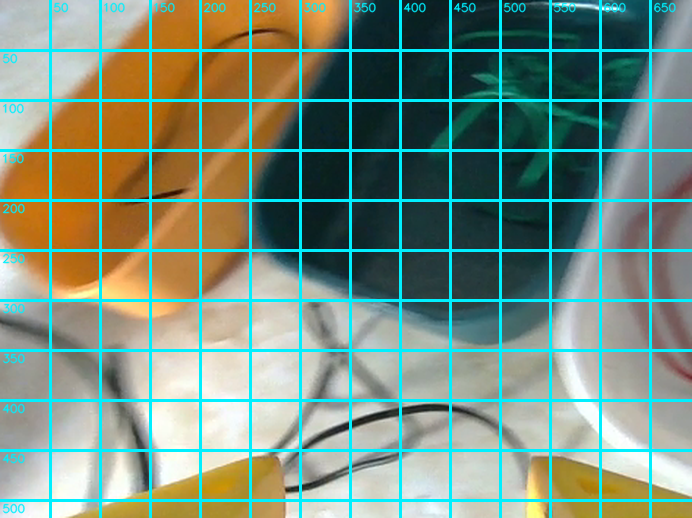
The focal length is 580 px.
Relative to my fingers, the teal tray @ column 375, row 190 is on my left.
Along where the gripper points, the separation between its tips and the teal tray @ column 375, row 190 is 26 centimetres.
